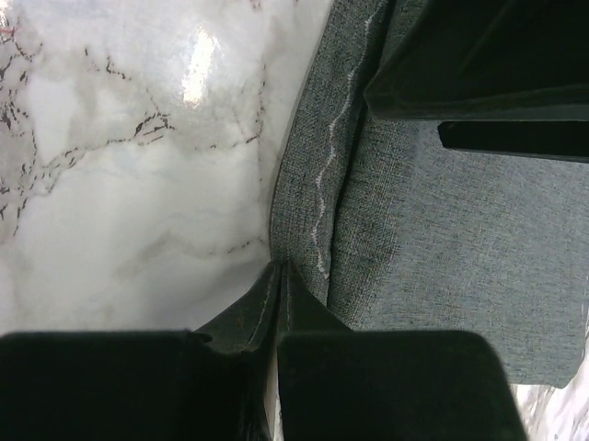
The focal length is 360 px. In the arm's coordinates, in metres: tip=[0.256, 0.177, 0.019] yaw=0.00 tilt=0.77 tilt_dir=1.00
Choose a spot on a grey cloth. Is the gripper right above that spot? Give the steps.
Grey cloth: pixel (438, 238)
Spot straight below the gripper: (277, 266)
Offset right in the image ≈ 0.090 m
Offset up in the image ≈ 0.001 m
Image right, in the arm's axes = (cos(yaw), sin(yaw)) = (cos(0.00), sin(0.00)) = (1.000, 0.000)
Image up, in the arm's axes = (-sin(yaw), cos(yaw)) = (0.000, 1.000)
Move = offset right × image right + offset up × image up = 0.090 × (1.000, 0.000) + 0.001 × (0.000, 1.000) = (0.090, 0.001) m
New position = tip + move = (0.256, 0.177) + (0.090, 0.001) = (0.346, 0.178) m
Distance to move = √(0.090² + 0.001²) = 0.090 m
Lined up (within 0.02 m)? 0.090 ≥ 0.02, so no
